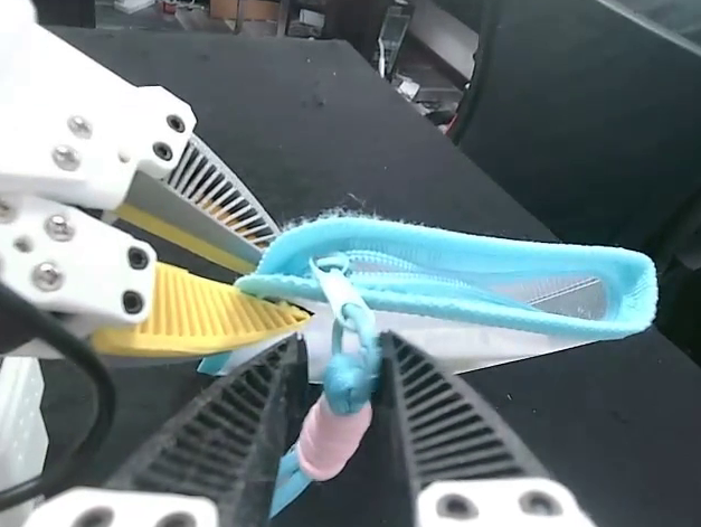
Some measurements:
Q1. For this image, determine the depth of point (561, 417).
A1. 13.9 in

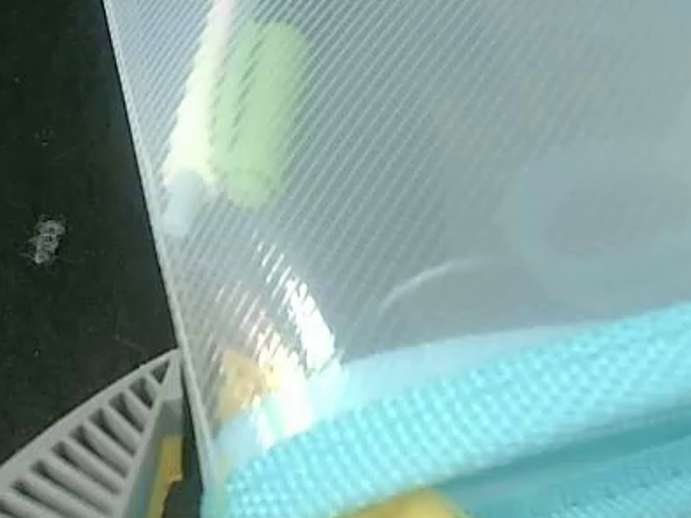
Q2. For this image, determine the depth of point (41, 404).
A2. 9.5 in

